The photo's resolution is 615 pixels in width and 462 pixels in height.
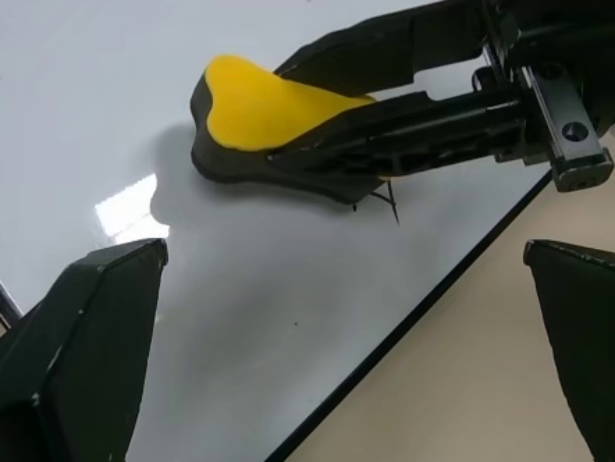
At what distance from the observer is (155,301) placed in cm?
10.0

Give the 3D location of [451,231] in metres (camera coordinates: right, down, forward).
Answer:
(0.064, 0.000, 0.248)

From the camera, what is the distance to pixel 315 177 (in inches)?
6.92

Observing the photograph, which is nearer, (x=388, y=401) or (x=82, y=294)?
(x=82, y=294)

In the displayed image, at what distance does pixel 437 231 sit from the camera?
24.4 cm

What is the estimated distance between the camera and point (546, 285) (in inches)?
4.03

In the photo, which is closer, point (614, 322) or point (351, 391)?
point (614, 322)

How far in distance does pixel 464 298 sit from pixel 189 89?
0.481 feet

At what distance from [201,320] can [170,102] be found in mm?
81

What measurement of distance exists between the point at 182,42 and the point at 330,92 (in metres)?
0.07

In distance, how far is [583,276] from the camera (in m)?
0.09

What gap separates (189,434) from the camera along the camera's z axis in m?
0.17

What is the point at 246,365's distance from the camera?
0.618ft

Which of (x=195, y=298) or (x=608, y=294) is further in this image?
(x=195, y=298)

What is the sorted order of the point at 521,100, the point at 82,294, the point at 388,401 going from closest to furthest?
the point at 82,294
the point at 521,100
the point at 388,401

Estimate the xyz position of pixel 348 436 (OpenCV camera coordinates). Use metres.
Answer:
(0.014, 0.074, 0.200)

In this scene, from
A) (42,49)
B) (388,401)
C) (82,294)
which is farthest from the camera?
(388,401)

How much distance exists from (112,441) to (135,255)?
0.094 ft

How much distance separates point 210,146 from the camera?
0.537ft

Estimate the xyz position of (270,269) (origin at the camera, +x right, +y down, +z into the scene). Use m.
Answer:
(-0.014, 0.014, 0.202)

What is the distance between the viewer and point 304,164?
17.0 cm

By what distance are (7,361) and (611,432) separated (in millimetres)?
81
